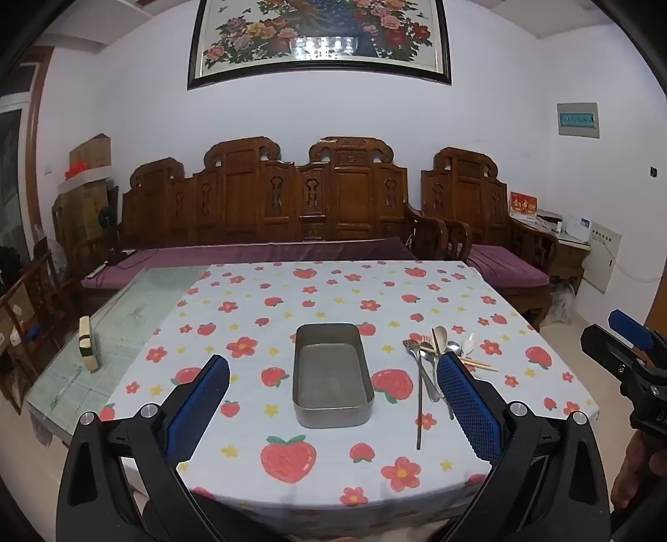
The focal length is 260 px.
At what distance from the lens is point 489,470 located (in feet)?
0.816

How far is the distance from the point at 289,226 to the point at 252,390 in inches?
48.95

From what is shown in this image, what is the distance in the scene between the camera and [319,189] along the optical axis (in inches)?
58.79

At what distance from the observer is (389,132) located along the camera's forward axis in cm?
140.5

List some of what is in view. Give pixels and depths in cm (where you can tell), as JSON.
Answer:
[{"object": "strawberry-print tablecloth", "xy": [291, 471], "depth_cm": 28.2}, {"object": "yellow-and-dark block", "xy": [88, 343]}, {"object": "carved wooden bench", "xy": [267, 208], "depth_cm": 150.4}, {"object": "empty rectangular metal tin", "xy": [332, 375], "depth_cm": 45.2}, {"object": "table", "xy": [138, 308], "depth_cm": 63.6}, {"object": "armchair", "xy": [479, 208], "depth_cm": 151.8}]

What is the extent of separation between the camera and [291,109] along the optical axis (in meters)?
1.329

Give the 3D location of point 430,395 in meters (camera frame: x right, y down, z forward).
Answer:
(0.172, 0.199, 0.399)

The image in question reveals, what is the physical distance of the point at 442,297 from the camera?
2.321 ft

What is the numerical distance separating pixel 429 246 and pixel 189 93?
1860 mm

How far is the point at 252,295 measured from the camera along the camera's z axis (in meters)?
0.721

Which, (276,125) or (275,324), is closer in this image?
(275,324)

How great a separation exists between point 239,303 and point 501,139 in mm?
1992

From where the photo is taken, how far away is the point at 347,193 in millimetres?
1501

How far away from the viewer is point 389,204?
1.516 metres

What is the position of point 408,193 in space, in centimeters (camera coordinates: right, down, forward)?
(49.3, -59.2, 156.0)

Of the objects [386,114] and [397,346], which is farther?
[386,114]

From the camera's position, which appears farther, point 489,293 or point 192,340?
point 489,293

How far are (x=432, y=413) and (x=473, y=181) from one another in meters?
1.645
